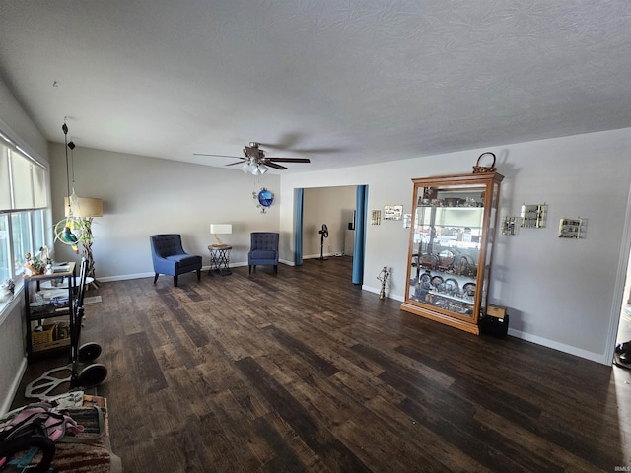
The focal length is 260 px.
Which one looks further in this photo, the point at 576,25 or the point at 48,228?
the point at 48,228

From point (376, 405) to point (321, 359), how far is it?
77 centimetres

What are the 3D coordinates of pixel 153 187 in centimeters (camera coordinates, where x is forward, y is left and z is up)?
(557, 350, 105)

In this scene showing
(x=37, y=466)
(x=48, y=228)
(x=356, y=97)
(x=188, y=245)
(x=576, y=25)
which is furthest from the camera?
(x=188, y=245)

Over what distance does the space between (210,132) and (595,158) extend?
4578 millimetres

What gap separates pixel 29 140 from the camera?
307 cm

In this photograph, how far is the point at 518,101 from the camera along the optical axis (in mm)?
2174

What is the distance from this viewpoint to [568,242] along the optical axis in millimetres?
3051

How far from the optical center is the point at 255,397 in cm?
217

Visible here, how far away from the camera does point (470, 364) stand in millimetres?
2758

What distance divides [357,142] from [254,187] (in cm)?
410

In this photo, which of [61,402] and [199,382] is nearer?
[61,402]

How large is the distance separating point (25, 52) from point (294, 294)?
4.18 meters

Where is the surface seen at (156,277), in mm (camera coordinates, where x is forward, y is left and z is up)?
(5289, 3263, -839)

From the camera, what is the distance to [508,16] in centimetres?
128

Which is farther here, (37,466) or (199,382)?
(199,382)

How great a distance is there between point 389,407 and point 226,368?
1.55 meters

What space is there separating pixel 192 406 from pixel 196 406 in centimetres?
3

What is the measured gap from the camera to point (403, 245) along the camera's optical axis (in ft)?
15.4

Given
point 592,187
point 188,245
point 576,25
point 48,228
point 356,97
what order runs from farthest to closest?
1. point 188,245
2. point 48,228
3. point 592,187
4. point 356,97
5. point 576,25

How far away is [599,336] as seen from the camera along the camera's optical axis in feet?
9.49

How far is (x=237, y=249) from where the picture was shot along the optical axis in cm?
696

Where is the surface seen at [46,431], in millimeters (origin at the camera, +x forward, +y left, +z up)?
(1056, 1099, -796)
